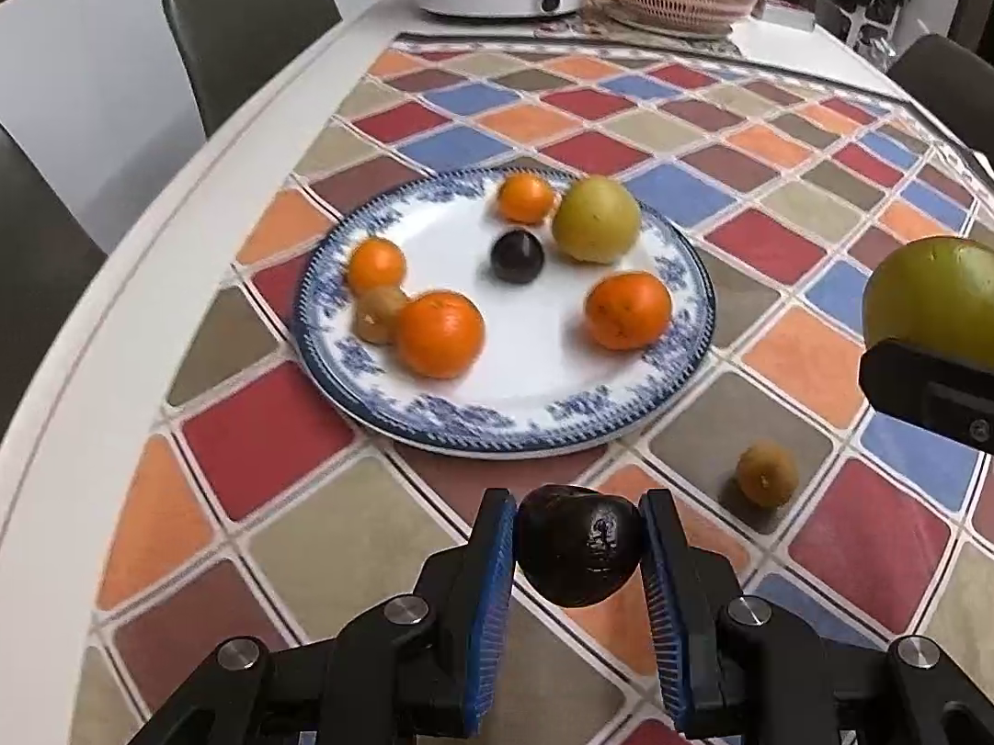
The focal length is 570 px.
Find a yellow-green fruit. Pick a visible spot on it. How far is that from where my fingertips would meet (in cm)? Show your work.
Where the fingertips would meet: at (575, 510), depth ≈ 13.1 cm
Yellow-green fruit: at (595, 217), depth ≈ 28.6 cm
Forward = object depth - fingertip depth = 28.6 - 13.1 = 15.5 cm
Right of the fingertips ≈ 1.0 cm
Down from the fingertips ≈ -11.0 cm
Straight-line distance = sqrt(forward^2 + right^2 + down^2) = sqrt(15.5^2 + 1.0^2 + (-11.0)^2) = 19.0 cm
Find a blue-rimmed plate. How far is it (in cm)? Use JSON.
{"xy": [435, 430], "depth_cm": 22.1}
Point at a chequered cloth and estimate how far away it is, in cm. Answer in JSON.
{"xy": [767, 135], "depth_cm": 47.9}
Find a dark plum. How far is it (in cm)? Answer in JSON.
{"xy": [578, 545], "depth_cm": 10.2}
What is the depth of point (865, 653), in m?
0.069
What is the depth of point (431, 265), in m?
0.304
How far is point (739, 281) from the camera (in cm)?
32.4
